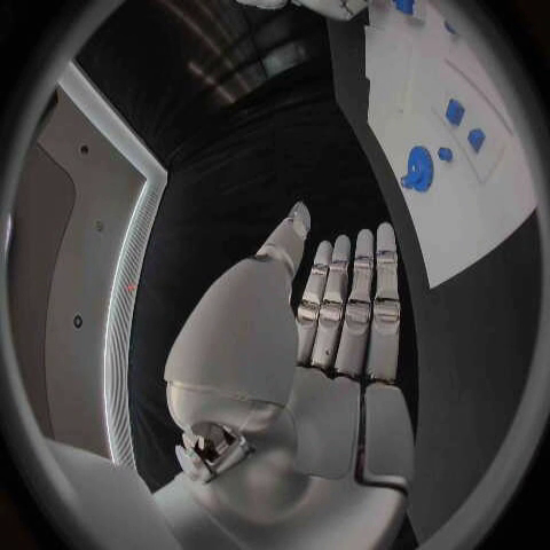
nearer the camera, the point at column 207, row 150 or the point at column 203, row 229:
point at column 203, row 229
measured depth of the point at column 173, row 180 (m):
1.218
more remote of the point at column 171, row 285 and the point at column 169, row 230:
point at column 169, row 230
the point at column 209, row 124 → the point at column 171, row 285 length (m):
1.182
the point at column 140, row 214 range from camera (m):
1.032
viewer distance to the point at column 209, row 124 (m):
1.078
